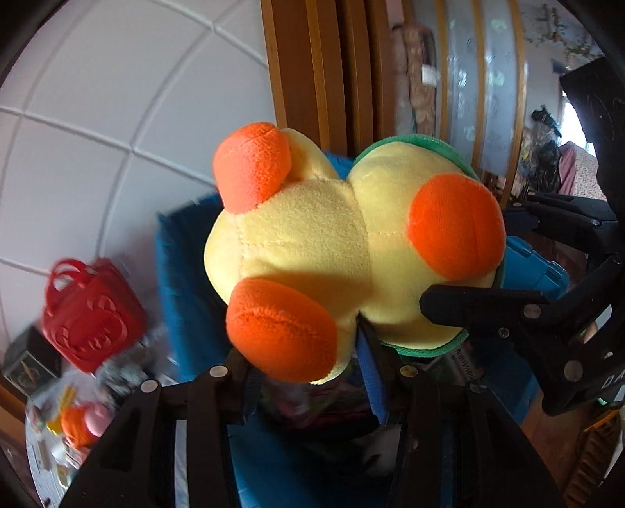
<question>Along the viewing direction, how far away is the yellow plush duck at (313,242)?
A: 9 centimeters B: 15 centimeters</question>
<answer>A</answer>
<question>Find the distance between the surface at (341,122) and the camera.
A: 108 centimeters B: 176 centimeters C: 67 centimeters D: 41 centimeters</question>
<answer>C</answer>
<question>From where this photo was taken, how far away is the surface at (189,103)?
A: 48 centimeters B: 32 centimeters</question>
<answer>A</answer>
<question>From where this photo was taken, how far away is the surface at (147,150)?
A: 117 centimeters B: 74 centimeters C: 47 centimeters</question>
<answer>C</answer>
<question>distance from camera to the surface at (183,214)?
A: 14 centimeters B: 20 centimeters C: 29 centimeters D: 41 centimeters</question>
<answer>D</answer>
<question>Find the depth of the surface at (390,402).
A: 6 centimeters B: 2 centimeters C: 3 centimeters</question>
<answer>A</answer>
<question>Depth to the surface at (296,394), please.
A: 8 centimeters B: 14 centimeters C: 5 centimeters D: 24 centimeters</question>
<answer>D</answer>
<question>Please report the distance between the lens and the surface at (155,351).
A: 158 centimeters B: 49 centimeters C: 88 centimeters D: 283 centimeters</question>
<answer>B</answer>
